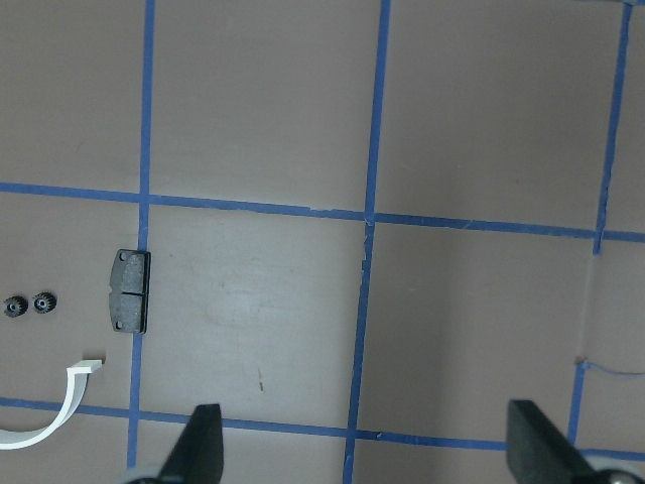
Query: Find the true width of the block at (131,291). Measure in centimetres. Just the number.
Result: 4.2
Query: The block at (131,291), length end to end? Measure in centimetres. Just the number.
Result: 8.8
